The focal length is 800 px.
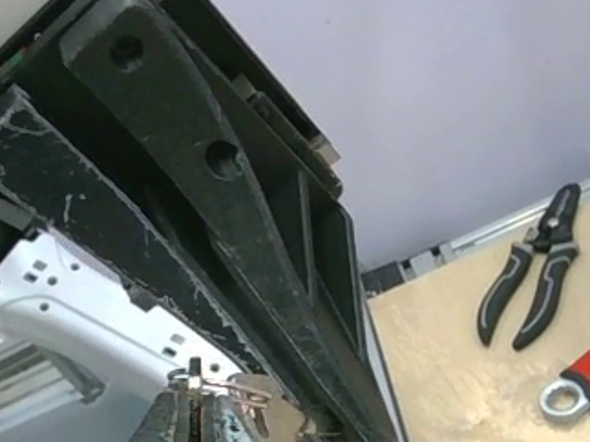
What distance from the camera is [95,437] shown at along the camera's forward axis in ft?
2.452

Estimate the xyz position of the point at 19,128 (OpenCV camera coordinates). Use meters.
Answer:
(-0.063, -0.021, 0.177)

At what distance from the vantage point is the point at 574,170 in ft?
2.531

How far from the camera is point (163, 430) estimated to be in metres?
0.113

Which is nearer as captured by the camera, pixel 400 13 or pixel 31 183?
pixel 31 183

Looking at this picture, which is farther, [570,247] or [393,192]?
[393,192]

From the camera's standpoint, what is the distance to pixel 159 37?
0.572ft

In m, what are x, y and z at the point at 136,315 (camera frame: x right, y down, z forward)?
(-0.100, 0.059, 0.485)

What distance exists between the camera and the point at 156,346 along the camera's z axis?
476mm

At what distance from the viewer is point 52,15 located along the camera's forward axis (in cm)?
18.5

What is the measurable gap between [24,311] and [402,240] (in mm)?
414

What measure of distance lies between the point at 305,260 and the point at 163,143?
49 millimetres

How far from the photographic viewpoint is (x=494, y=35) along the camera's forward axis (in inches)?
27.05

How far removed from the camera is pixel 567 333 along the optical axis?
60.8cm

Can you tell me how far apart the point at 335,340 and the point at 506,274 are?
49.6cm

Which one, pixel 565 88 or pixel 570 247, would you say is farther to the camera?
pixel 565 88

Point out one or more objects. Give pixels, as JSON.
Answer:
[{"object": "silver key", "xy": [265, 411]}]

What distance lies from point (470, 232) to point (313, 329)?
607mm
